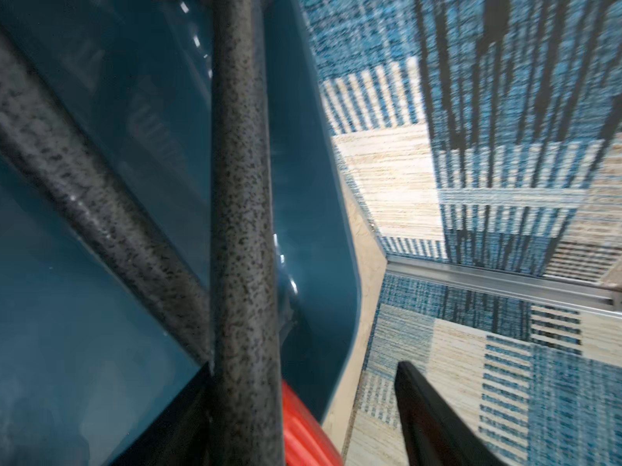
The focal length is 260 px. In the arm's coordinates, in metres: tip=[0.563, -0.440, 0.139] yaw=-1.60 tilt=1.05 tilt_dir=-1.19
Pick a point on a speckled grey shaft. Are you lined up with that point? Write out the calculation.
Speckled grey shaft: pixel (82, 199)
Going straight down, the gripper lands at: (151, 304)
Offset right in the picture ≈ -0.043 m
Offset up in the picture ≈ 0.060 m
Picture right, in the arm's axes = (cos(yaw), sin(yaw)) = (cos(-1.60), sin(-1.60)) = (-0.029, -1.000)
Picture up, in the arm's axes = (-sin(yaw), cos(yaw)) = (1.000, -0.029)
Move = offset right × picture right + offset up × picture up = -0.043 × (-0.029, -1.000) + 0.060 × (1.000, -0.029) = (0.061, 0.041) m
New position = tip + move = (0.563, -0.440) + (0.061, 0.041) = (0.624, -0.399) m
Distance to move = √(0.061² + 0.041²) = 0.073 m
Lined up (within 0.02 m)? 0.073 ≥ 0.02, so no
